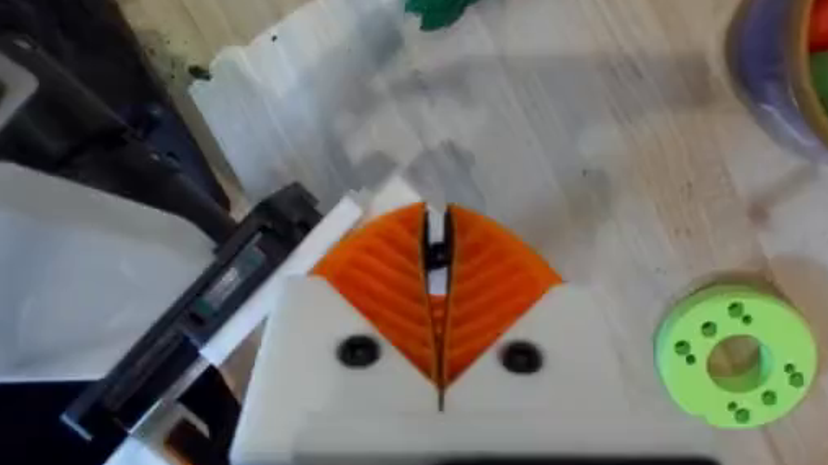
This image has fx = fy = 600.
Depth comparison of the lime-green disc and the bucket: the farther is the lime-green disc.
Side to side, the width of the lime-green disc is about 8.7 cm.
